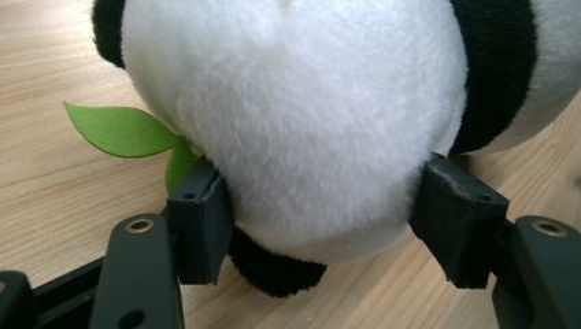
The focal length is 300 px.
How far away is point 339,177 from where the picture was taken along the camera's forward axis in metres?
0.09

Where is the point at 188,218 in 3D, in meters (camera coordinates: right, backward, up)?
(-0.023, -0.068, -0.012)

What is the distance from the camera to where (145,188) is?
14.1 centimetres

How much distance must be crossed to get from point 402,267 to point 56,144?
18.1cm

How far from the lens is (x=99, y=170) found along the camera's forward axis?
0.457 ft

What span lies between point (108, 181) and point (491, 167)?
0.25m

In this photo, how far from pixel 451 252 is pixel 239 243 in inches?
3.32

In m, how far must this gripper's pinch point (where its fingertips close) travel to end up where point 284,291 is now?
0.05

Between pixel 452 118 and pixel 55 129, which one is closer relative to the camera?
pixel 452 118

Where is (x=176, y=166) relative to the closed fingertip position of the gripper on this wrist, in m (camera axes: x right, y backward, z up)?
(-0.067, -0.035, 0.006)

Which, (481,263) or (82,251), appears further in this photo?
(82,251)

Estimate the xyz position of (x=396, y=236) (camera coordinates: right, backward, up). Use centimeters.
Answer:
(3.3, -9.3, -2.2)

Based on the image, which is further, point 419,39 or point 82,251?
point 82,251

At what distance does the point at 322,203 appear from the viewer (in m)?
0.09

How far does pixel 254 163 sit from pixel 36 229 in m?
0.10

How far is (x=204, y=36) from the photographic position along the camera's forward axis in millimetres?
85

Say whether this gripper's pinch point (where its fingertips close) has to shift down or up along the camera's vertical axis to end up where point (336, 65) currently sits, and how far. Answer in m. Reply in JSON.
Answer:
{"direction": "up", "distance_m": 0.035}

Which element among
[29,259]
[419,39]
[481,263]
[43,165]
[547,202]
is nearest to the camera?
[481,263]

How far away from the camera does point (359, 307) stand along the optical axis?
0.448ft

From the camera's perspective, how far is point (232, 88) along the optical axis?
0.278 ft

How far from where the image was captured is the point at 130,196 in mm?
137

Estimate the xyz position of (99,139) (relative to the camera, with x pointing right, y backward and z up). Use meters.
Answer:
(-0.095, -0.147, 0.013)

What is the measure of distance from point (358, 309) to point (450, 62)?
4.30 inches

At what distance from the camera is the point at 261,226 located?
86 mm

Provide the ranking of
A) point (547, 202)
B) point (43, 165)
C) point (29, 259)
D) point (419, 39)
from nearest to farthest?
point (419, 39), point (29, 259), point (43, 165), point (547, 202)

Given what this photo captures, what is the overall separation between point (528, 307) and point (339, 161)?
51 mm

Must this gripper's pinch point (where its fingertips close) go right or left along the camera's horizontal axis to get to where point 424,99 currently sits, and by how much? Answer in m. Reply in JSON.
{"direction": "right", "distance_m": 0.031}
